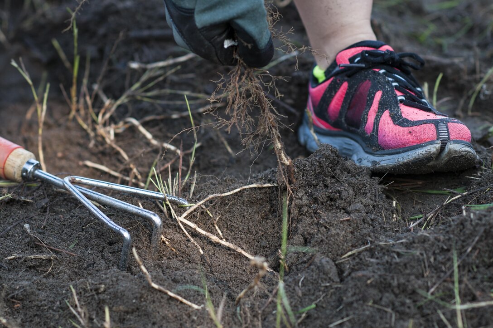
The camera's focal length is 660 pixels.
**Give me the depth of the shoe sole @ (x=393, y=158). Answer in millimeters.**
835 millimeters.

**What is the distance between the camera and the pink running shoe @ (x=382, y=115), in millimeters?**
872 millimeters from the camera.

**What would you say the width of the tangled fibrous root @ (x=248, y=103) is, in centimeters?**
Around 8.0 centimeters across.

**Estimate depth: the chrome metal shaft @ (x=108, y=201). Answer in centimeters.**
Roughly 81.1 centimeters from the viewpoint.

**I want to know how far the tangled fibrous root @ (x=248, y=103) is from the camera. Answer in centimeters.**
87.4 centimeters.

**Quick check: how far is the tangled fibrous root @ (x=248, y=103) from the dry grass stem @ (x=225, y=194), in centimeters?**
Roughly 13.1 centimeters.

